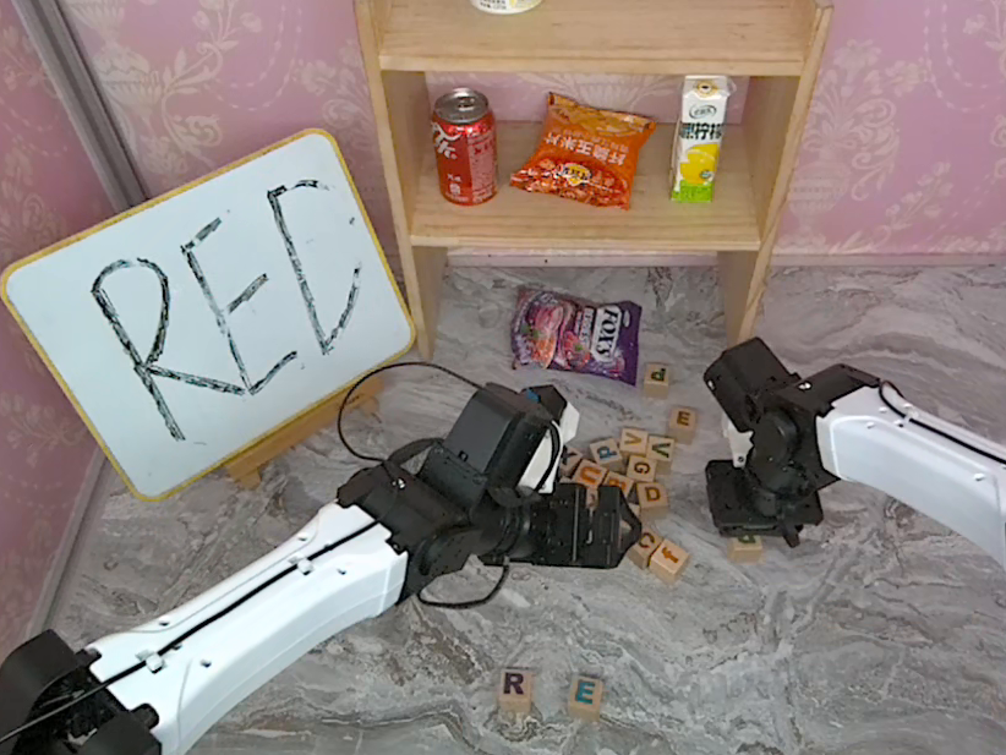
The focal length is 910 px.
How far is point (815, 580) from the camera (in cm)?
93.9
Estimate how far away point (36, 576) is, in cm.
98.2
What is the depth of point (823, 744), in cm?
84.2
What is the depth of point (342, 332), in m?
1.017
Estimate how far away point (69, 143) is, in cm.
104.9
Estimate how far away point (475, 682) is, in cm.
87.8
